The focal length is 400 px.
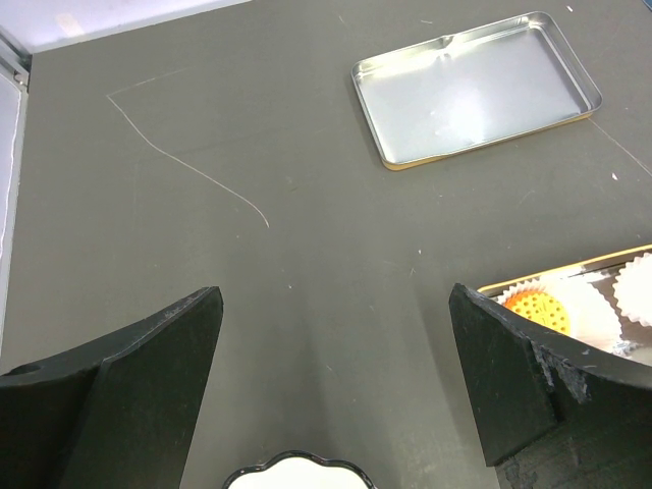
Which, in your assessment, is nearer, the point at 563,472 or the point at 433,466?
the point at 563,472

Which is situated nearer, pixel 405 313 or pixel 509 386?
pixel 509 386

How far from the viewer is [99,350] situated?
8.6 cm

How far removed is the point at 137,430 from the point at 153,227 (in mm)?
292

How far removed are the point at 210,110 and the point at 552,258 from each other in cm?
33.3

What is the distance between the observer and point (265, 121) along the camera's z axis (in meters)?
0.377

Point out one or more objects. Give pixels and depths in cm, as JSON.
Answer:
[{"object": "dark table", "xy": [255, 306], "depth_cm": 31.4}, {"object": "metal lid", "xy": [474, 92], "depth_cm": 36.0}]

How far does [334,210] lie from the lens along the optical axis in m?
0.335

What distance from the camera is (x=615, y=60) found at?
35.5 cm

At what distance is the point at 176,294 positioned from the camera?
32.6 cm

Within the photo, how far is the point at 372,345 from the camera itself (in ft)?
0.958

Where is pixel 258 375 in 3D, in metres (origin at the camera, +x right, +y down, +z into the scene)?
(-0.054, 0.097, 0.295)

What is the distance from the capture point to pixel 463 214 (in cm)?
32.0

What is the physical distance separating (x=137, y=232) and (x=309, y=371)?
19.7 centimetres

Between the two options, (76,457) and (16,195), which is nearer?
(76,457)

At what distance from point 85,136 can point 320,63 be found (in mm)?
249

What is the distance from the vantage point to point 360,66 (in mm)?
379

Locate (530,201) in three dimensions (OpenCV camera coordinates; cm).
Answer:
(16.0, -3.5, 31.8)
